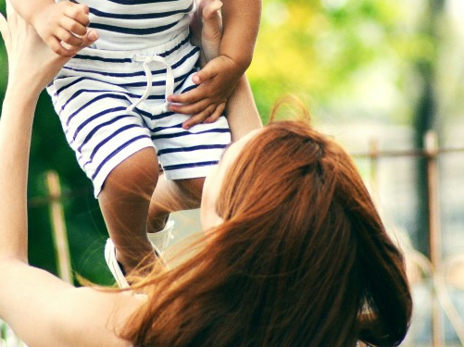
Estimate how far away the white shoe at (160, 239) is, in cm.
465.2
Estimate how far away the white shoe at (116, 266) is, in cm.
444.9
